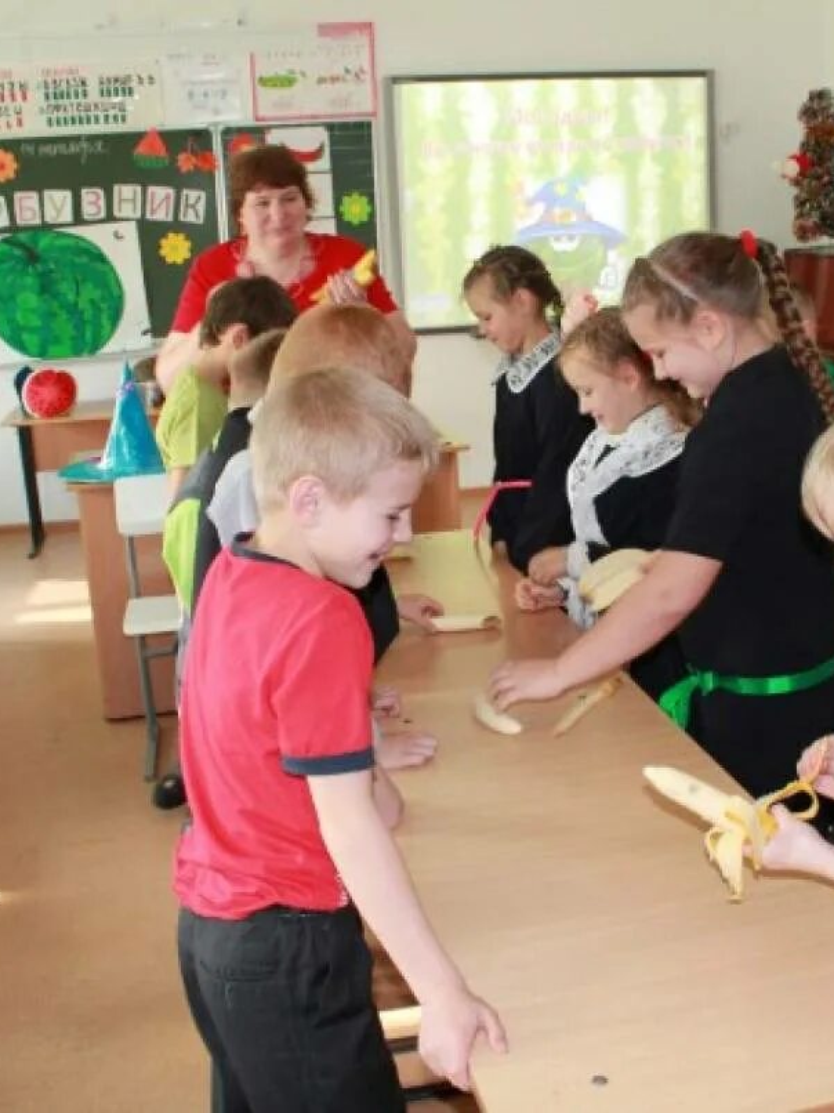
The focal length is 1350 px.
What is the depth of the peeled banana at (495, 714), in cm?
198.1
